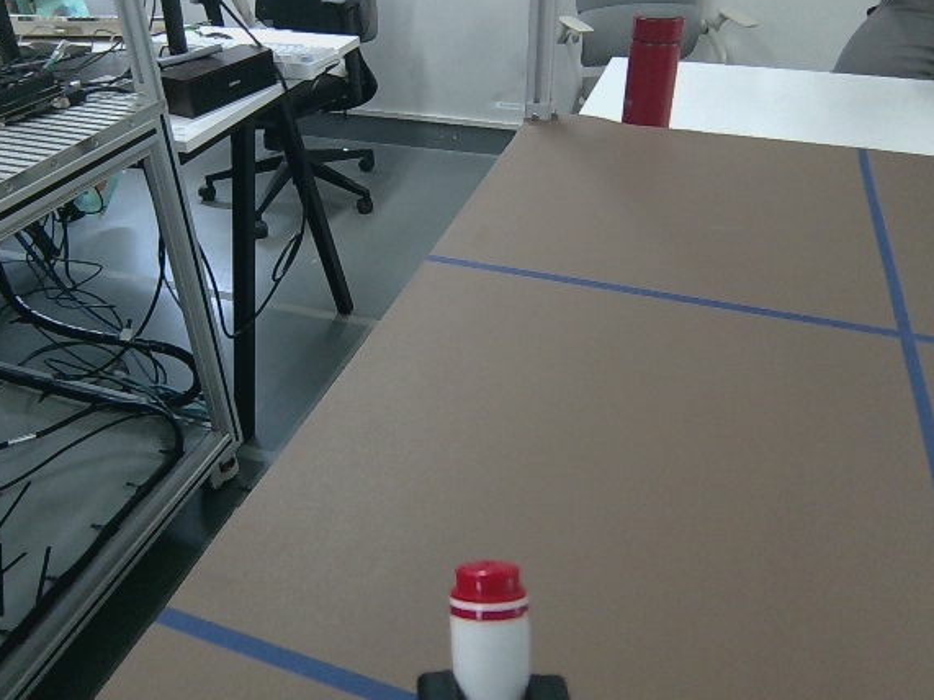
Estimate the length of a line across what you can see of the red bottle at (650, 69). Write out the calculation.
Real size ≈ 6.0 cm
Opposite edges: (629, 67), (676, 73)
Size in the image = √((676 − 629)² + (73 − 67)²) = 47 px
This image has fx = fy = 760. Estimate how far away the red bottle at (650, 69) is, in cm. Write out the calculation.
Distance from the camera = focal length × real size ÷ size in the image = 760 × 6.0 ÷ 47 = 97.0 cm
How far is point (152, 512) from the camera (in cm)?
139.6
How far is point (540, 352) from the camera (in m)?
0.584
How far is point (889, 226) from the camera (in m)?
0.729
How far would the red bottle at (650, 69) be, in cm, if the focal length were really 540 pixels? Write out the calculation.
Distance from the camera = focal length × real size ÷ size in the image = 540 × 6.0 ÷ 47 = 68.9 cm
